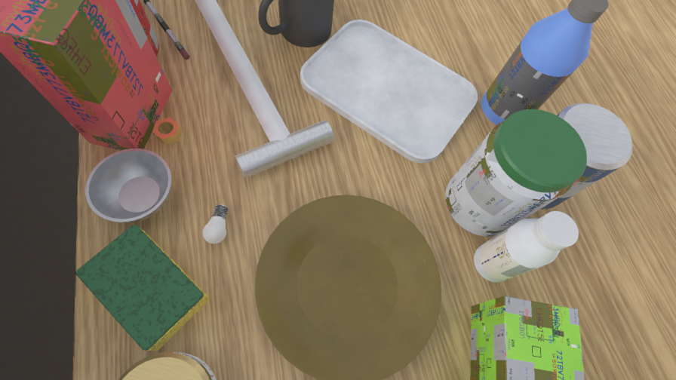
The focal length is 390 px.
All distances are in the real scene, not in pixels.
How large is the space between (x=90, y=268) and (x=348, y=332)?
245 mm

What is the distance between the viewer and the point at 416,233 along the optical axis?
15.80 inches

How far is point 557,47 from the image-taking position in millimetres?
380

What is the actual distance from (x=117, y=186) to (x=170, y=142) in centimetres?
7.4

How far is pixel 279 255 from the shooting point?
0.386 metres

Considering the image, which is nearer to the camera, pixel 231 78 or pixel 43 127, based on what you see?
pixel 231 78

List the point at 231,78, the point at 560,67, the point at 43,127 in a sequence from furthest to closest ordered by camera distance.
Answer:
1. the point at 43,127
2. the point at 231,78
3. the point at 560,67

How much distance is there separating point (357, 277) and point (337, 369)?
0.089m

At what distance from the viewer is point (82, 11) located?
30.0 cm

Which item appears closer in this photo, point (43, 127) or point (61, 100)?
point (61, 100)

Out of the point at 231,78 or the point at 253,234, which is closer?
the point at 253,234

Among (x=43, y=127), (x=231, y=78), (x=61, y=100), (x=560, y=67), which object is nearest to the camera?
(x=61, y=100)

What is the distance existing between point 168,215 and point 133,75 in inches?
5.70

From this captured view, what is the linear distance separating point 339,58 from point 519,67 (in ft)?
0.721

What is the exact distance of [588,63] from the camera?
1.806 ft

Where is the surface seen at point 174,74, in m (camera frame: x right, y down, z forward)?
(-0.204, -0.144, 0.481)

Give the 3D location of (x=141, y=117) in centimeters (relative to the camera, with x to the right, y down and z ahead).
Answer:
(-21.2, -7.8, 41.6)

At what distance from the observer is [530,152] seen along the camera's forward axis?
32.0 cm

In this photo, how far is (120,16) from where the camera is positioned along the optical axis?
34.5 centimetres

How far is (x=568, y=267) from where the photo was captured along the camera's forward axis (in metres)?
0.424

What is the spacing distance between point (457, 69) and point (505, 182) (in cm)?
25.2

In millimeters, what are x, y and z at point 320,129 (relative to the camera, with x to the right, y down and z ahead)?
(-20, -69, 436)

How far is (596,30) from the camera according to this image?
0.580 meters
